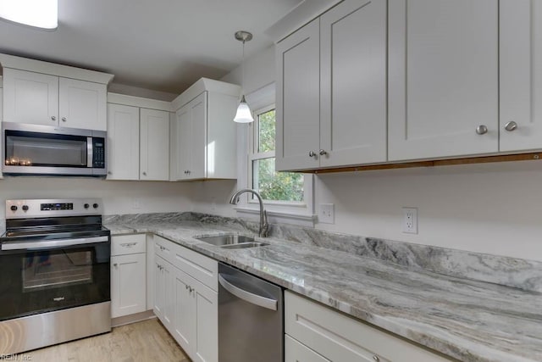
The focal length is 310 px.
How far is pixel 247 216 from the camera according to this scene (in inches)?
107

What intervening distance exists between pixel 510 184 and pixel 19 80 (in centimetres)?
342

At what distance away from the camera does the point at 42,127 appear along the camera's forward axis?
263 cm

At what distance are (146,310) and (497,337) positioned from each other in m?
2.89

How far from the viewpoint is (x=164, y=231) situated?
8.66ft

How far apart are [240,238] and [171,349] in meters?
1.00

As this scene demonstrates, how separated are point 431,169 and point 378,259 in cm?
51

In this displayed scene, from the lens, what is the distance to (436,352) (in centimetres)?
77

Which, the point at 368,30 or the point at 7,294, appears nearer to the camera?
the point at 368,30

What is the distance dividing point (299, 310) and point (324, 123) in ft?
2.84

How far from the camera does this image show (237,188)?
9.52 ft

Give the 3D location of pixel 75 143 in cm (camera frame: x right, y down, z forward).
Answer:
(-177, -34, 280)

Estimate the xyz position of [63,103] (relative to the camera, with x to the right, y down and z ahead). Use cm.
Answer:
(-186, -69, 276)

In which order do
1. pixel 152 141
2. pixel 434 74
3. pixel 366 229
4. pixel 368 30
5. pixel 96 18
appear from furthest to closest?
pixel 152 141 > pixel 96 18 > pixel 366 229 > pixel 368 30 > pixel 434 74

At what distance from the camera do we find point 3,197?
278 cm

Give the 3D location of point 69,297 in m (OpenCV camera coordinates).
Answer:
(-1.63, 0.94, 2.49)

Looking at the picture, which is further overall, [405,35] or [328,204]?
[328,204]

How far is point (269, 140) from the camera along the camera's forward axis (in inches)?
104

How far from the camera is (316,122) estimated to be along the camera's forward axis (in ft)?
5.15

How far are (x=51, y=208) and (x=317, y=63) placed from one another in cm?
279

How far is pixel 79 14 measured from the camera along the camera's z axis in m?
2.02

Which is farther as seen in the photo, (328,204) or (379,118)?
(328,204)

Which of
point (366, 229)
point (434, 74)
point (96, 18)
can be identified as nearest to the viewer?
point (434, 74)
